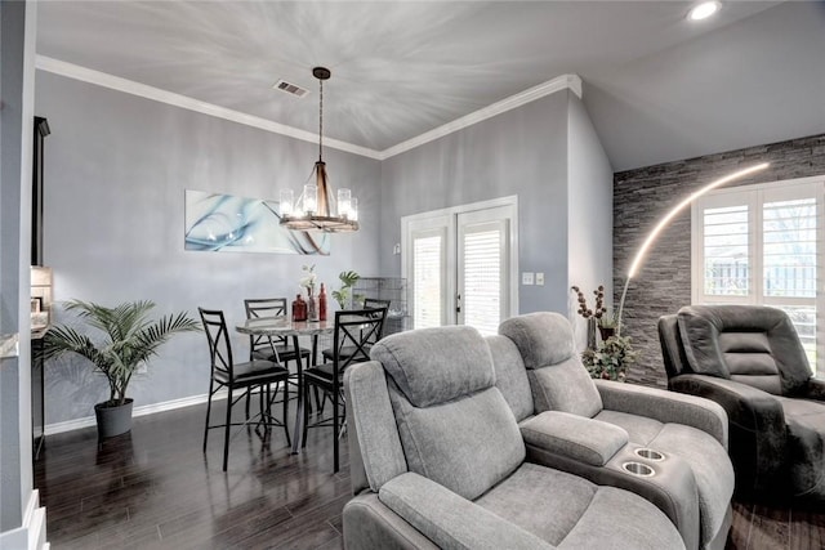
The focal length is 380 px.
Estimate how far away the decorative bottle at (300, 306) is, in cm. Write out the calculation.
Edges: (298, 293), (299, 322)
True size ~ 23.9 cm
Size in pixels = sqrt((299 - 298)**2 + (322 - 293)**2) = 29 px
Depth = focal length * true size / size in pixels = 380 * 23.9 / 29 = 313.2 cm
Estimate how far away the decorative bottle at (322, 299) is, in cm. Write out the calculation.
Edges: (322, 283), (322, 321)
True size ~ 34.2 cm
Size in pixels = 321 - 283 = 38 px
Depth = focal length * true size / size in pixels = 380 * 34.2 / 38 = 342.0 cm
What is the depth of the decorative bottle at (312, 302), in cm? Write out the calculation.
Edges: (312, 284), (314, 321)
True size ~ 32.7 cm
Size in pixels = sqrt((314 - 312)**2 + (321 - 284)**2) = 37 px
Depth = focal length * true size / size in pixels = 380 * 32.7 / 37 = 335.8 cm
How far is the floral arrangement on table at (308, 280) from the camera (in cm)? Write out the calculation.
Edges: (305, 264), (311, 295)
True size ~ 28.2 cm
Size in pixels = sqrt((311 - 305)**2 + (295 - 264)**2) = 32 px
Depth = focal length * true size / size in pixels = 380 * 28.2 / 32 = 334.9 cm
